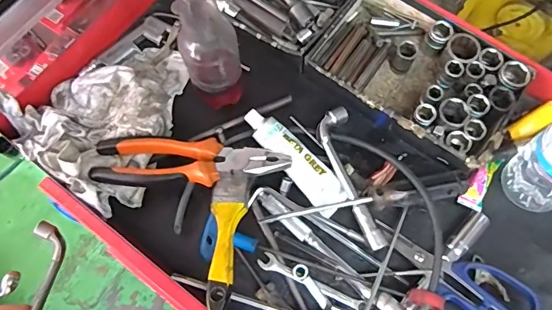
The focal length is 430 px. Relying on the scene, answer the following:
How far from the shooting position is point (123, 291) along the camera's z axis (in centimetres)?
131.1

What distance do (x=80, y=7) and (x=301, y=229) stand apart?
1.844 ft

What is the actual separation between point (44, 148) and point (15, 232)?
1.129 m

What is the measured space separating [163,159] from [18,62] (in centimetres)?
39.6

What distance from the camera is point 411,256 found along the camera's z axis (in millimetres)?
427

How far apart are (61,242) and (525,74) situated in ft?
1.682

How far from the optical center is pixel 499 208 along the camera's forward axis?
0.478 meters

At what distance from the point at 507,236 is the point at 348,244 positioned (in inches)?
6.80

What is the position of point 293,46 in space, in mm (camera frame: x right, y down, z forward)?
(20, -126, 502)

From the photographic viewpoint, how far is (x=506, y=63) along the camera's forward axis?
47.1cm

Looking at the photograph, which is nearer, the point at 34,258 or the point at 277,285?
the point at 277,285

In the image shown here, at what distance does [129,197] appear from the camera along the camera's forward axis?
0.451m

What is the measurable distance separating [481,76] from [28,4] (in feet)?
1.595

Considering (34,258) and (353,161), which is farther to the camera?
(34,258)

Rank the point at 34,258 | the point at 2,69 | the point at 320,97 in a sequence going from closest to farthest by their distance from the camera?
the point at 320,97
the point at 2,69
the point at 34,258

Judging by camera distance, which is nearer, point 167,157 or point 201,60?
point 201,60

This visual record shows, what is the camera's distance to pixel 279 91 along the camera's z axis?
1.649 feet

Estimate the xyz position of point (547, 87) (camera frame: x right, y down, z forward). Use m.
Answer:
(0.298, -0.074, 0.476)

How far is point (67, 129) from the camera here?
17.31 inches

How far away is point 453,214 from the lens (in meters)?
0.462

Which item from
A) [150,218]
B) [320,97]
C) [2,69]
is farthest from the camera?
[2,69]

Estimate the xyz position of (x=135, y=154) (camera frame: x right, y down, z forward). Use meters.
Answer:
(-0.148, 0.000, 0.457)

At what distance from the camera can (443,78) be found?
0.492 m
